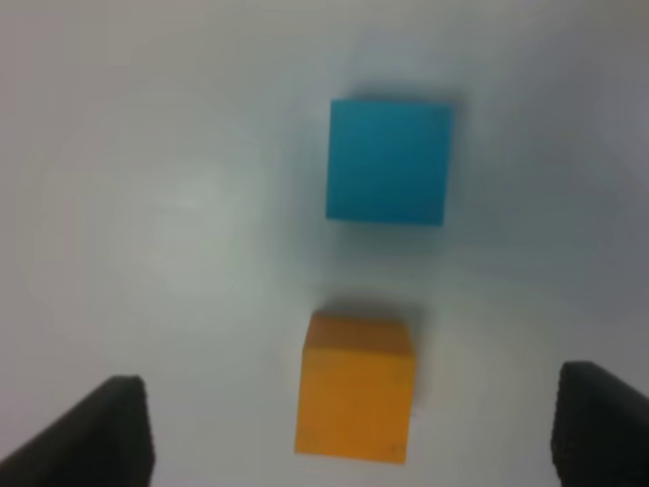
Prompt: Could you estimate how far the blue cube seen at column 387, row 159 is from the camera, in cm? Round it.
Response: 19 centimetres

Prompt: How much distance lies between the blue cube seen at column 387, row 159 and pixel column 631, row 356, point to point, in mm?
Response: 124 millimetres

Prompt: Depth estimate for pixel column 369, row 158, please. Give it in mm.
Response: 195 millimetres

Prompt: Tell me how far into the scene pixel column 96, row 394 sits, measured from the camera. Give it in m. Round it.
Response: 0.11 metres

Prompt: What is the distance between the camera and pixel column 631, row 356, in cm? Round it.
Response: 23 centimetres

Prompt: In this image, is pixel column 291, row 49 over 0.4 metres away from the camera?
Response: No

